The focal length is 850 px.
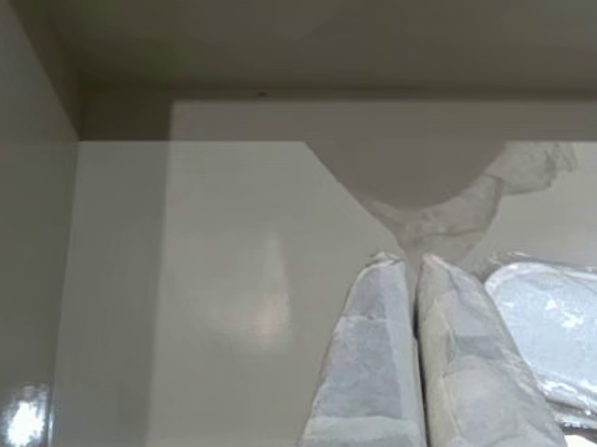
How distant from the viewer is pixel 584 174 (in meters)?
0.565

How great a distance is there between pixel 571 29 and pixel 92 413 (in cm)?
37.2

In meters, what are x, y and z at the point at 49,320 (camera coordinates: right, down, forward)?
(-0.154, 0.062, 0.527)

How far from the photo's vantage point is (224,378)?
1.725 feet

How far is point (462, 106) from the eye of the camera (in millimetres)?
589

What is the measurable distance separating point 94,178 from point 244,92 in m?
0.118

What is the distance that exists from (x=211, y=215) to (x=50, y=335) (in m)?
0.130

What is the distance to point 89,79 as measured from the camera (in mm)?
597

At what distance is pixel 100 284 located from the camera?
1.828 ft

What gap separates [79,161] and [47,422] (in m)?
0.181

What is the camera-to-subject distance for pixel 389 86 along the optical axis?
590 mm

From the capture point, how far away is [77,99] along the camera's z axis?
0.596 meters

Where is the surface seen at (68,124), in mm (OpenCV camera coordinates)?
(-151, -63, 578)

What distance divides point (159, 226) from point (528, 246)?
0.798 ft

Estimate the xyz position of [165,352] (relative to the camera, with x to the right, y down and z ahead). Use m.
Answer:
(-0.084, 0.083, 0.535)

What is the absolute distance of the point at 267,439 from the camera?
505mm

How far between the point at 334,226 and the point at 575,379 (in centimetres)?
18.5

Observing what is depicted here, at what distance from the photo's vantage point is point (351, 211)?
0.569m
